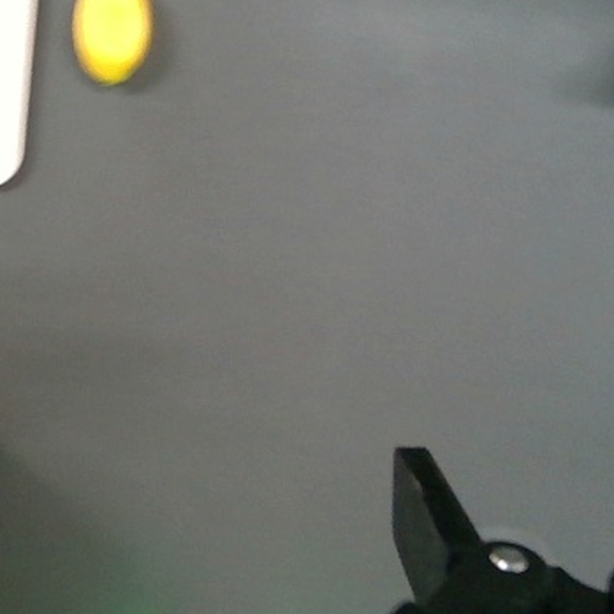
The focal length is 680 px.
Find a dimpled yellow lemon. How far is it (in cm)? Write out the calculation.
Pixel: (113, 2)
Opposite edges: (73, 29), (152, 29)
Apparent size = 152 - 73 = 79 px
Physical size ≈ 6.3 cm
Distance from the camera = focal length · physical size / apparent size = 680 · 6.3 / 79 = 54.2 cm
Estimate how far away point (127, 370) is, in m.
0.629
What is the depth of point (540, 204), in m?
0.602
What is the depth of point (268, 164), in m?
0.595
